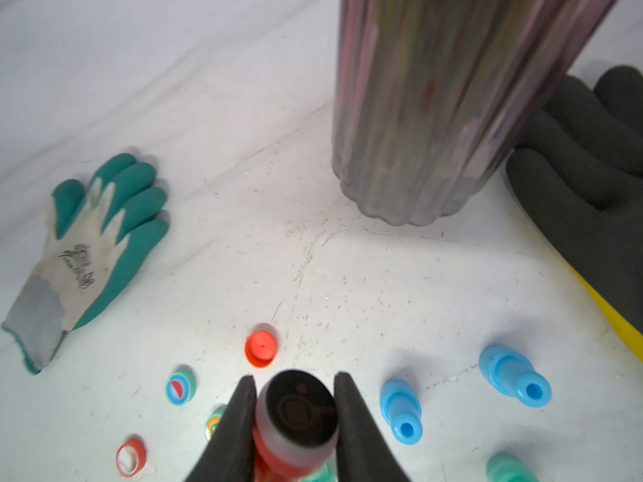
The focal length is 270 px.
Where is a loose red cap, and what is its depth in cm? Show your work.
Position in the image: (260, 349)
Edge pixels: (250, 363), (271, 334)
Apparent span = sqrt((271 - 250)^2 + (363 - 334)^2) = 36 px
Real span ≈ 2.9 cm
Depth = focal length * real span / apparent span = 270 * 2.9 / 36 = 21.8 cm
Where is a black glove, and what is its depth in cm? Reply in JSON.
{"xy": [601, 188], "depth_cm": 16.0}
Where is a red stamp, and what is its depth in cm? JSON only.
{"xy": [296, 434], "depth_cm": 7.1}
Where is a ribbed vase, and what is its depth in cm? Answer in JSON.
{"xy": [433, 125], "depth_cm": 9.1}
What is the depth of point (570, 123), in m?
0.167
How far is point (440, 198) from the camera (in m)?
0.144
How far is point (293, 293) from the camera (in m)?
0.223
